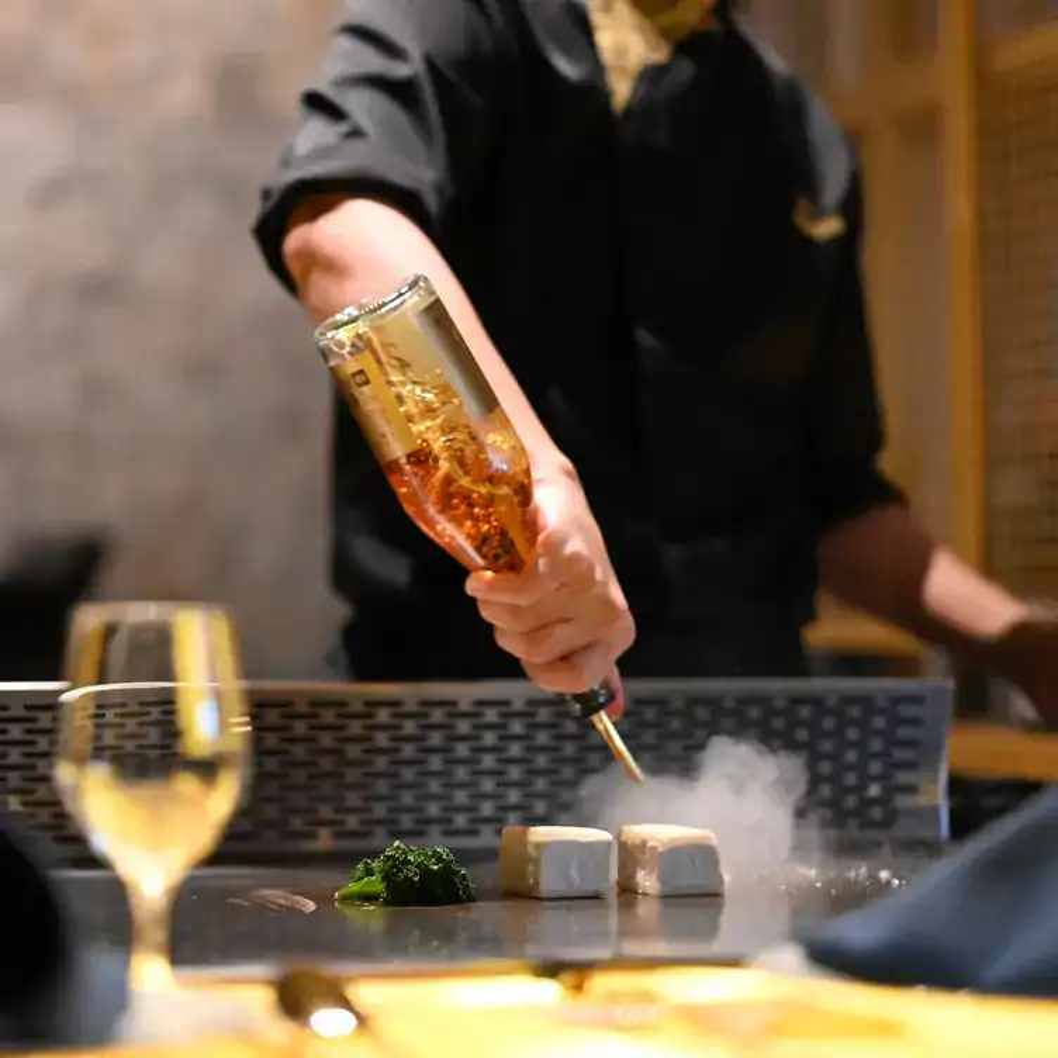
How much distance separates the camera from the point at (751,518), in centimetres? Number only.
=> 227.5
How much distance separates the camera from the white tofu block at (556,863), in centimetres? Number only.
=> 152.6
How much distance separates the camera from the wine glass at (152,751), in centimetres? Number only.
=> 120.1
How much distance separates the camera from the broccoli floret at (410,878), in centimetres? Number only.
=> 148.7
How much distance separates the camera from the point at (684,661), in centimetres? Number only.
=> 219.7
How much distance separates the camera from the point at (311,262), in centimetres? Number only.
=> 190.7
